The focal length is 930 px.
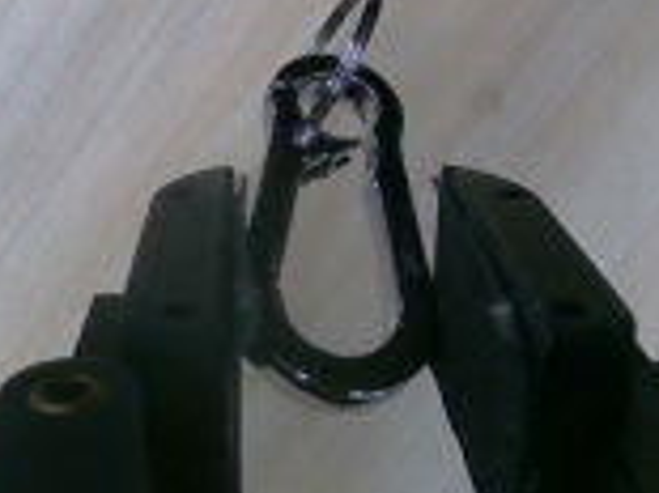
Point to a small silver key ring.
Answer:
(346, 27)

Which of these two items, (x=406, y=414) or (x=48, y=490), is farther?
(x=406, y=414)

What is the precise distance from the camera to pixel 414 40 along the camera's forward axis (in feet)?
0.586

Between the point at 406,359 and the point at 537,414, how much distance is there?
26 millimetres

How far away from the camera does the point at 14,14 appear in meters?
0.162

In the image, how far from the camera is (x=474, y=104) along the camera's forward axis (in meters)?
0.183

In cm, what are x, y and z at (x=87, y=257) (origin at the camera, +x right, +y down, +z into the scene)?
(-4.6, 0.2, 17.3)

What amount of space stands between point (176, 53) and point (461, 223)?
0.295 ft

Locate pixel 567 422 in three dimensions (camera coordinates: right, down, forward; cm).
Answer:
(2.0, 1.5, 8.0)

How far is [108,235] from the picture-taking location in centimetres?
17.3

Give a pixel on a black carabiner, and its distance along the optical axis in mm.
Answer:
[342, 261], 183 mm

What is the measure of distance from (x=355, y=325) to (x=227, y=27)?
0.208ft

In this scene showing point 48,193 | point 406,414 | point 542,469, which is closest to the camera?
point 542,469

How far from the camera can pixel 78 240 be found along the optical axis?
6.76 inches

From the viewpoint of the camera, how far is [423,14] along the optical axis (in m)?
0.178

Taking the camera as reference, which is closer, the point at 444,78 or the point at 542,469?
the point at 542,469

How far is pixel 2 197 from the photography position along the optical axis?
0.167 metres

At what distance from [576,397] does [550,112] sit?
117mm

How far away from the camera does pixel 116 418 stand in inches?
2.67
